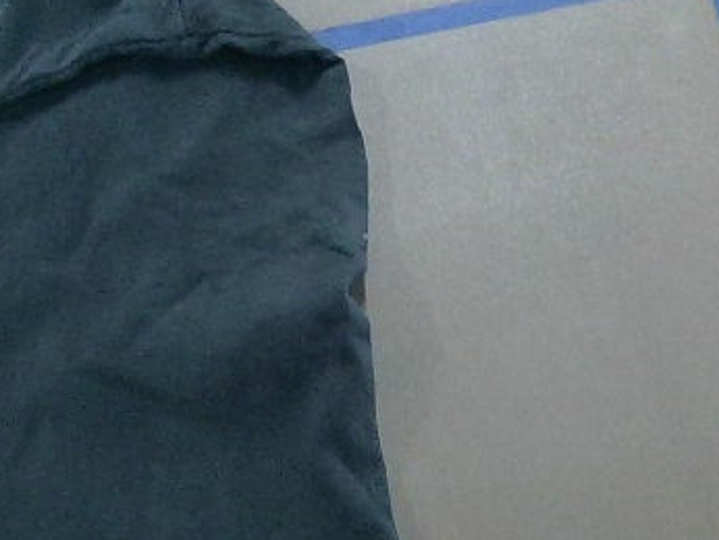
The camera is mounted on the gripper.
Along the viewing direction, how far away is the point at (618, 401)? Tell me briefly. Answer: Maybe 28 cm.
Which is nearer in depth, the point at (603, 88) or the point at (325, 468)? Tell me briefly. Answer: The point at (325, 468) is closer.
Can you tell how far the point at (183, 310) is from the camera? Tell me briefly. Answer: The camera is 30 cm from the point at (183, 310).
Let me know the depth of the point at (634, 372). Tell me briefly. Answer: Approximately 28 cm.
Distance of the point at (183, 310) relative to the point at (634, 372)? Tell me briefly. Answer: About 14 cm, straight-line.
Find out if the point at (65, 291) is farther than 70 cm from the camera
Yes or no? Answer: No
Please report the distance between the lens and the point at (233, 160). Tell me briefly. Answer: I'd say 32 cm.
